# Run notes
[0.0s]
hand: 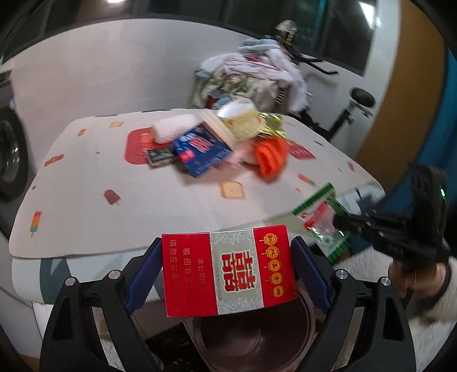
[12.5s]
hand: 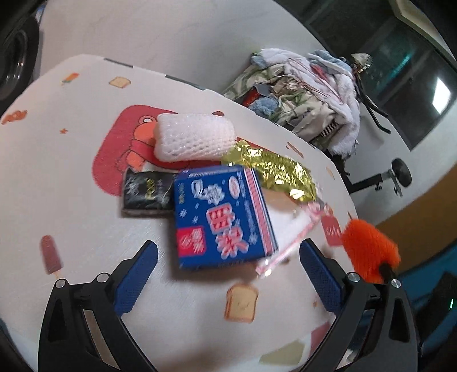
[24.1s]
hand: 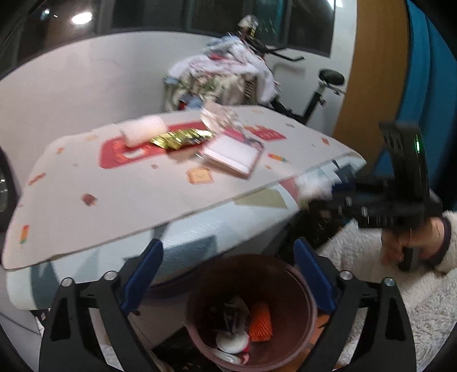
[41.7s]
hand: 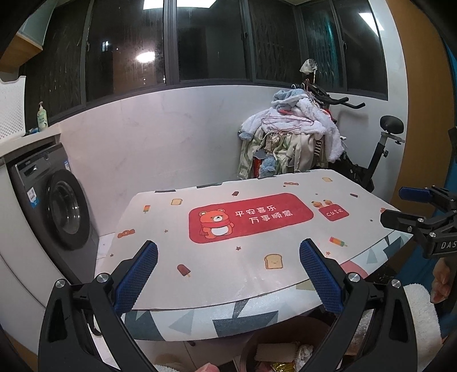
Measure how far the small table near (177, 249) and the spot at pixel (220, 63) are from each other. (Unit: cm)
151.4
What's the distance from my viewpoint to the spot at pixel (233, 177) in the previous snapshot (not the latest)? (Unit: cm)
30.8
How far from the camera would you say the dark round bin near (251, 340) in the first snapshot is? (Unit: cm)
37.9
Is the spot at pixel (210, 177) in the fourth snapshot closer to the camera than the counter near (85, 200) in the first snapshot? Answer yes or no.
no
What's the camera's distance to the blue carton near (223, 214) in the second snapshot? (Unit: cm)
14.6
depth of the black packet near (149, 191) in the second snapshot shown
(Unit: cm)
16.0
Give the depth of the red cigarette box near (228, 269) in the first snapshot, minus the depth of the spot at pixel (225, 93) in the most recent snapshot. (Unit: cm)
-111.0
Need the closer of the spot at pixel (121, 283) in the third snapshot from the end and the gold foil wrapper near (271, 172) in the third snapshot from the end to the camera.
spot at pixel (121, 283) in the third snapshot from the end
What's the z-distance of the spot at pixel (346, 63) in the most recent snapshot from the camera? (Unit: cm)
108.6
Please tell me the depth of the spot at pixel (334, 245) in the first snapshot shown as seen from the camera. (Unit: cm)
18.8
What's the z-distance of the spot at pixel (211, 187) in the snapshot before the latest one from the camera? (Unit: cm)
28.2
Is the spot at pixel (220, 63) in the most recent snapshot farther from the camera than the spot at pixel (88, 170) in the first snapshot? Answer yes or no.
yes
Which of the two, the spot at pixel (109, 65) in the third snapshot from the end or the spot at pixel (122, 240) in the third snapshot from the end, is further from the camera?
spot at pixel (109, 65) in the third snapshot from the end
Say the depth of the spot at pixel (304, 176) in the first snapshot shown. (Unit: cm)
37.8
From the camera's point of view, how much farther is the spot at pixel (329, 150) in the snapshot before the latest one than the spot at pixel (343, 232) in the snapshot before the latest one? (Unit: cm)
13.5
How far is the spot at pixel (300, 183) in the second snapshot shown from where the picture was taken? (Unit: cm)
21.4
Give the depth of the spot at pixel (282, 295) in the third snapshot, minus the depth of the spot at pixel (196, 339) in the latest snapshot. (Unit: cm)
15.3
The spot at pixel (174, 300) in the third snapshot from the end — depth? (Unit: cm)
13.4
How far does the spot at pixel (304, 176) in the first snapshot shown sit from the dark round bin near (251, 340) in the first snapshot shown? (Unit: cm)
49.2
